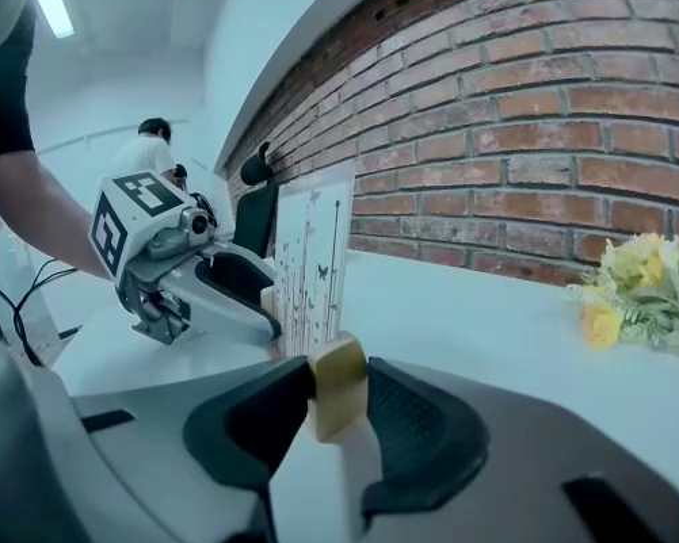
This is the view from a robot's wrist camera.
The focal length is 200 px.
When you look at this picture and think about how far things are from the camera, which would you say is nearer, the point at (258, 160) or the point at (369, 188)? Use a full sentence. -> Of the point at (258, 160) and the point at (369, 188), the camera is closer to the point at (369, 188).
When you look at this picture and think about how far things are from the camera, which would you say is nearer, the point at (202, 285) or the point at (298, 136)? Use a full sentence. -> Of the point at (202, 285) and the point at (298, 136), the camera is closer to the point at (202, 285).
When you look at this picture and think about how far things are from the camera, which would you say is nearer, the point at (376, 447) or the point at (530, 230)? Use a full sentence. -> Of the point at (376, 447) and the point at (530, 230), the camera is closer to the point at (376, 447).
